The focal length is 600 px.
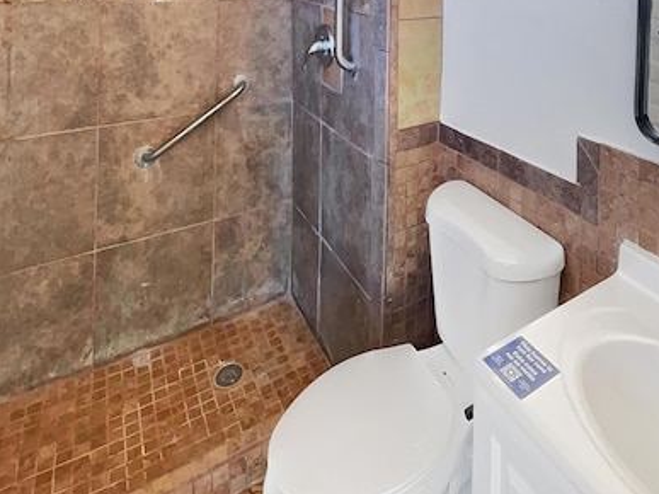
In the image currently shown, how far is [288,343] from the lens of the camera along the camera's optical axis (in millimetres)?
2510

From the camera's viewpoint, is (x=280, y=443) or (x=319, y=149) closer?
(x=280, y=443)

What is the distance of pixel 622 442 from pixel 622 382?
0.38ft

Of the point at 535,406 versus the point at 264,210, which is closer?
the point at 535,406

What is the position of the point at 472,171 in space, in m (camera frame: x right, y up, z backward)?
(0.40, 0.21, -1.63)

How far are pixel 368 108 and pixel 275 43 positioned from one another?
78 cm

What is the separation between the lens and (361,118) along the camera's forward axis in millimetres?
1856

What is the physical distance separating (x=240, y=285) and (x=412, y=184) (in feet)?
3.70

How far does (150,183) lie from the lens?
2.34 m

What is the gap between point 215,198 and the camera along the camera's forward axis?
248 centimetres

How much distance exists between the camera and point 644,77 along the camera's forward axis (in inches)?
40.5

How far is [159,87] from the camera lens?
2249mm

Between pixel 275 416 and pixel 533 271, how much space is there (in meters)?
1.17

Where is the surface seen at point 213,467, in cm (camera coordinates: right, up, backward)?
(-34, -67, -195)

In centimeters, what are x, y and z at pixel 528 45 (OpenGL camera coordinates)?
(47, 48, -133)

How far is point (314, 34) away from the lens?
2170 millimetres

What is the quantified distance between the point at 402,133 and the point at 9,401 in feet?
5.53

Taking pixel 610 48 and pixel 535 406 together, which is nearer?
pixel 535 406

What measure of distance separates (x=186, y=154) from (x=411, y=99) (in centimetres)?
103

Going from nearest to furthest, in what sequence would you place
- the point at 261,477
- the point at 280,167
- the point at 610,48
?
the point at 610,48
the point at 261,477
the point at 280,167

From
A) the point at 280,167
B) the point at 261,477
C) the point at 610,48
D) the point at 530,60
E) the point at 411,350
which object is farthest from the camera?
the point at 280,167

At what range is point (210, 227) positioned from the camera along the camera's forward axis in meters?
2.51

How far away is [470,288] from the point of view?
1435 mm
